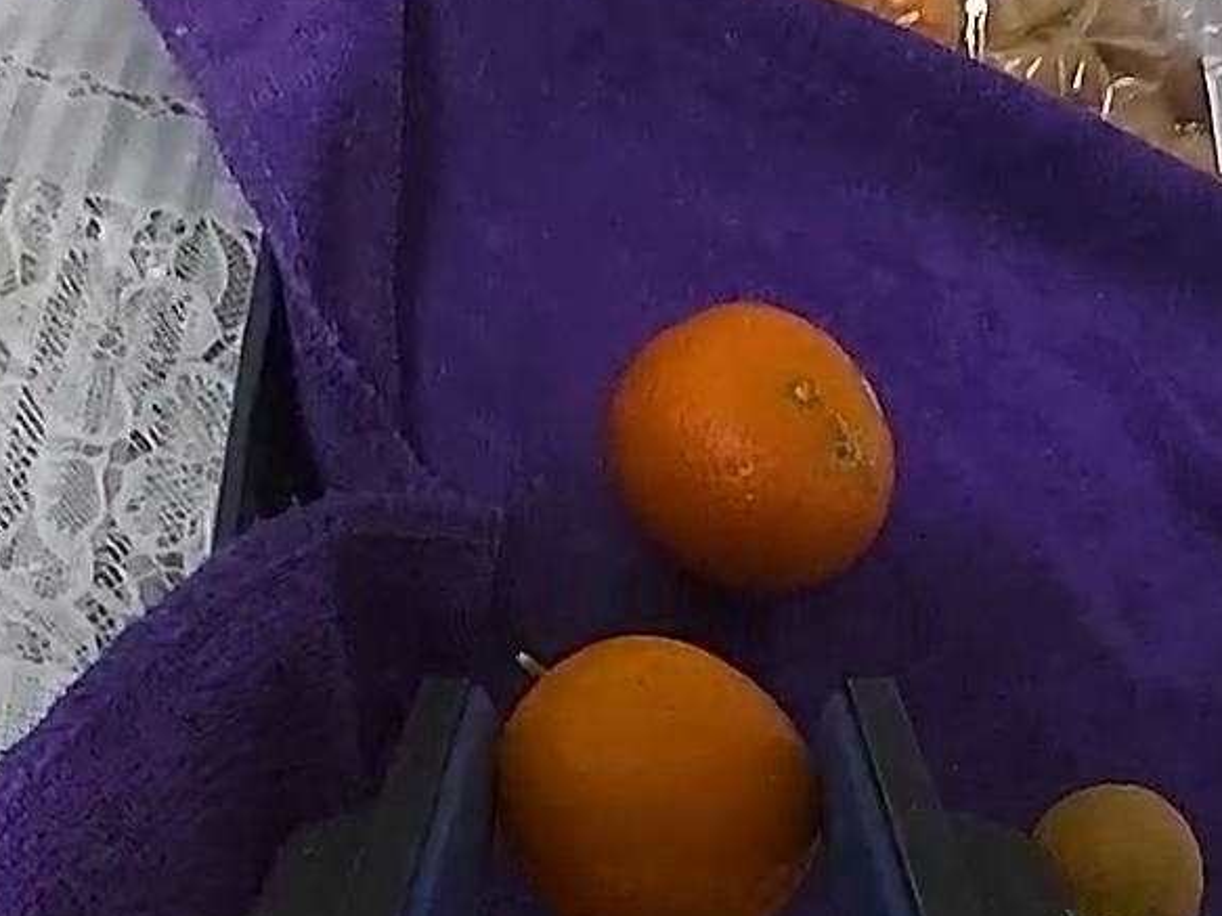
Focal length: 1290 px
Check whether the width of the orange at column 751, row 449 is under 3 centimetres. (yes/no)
No.

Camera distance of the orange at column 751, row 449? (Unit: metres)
0.17 metres.

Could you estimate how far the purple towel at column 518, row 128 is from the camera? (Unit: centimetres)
22 centimetres.

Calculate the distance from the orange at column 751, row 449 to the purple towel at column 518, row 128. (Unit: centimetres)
8 centimetres.

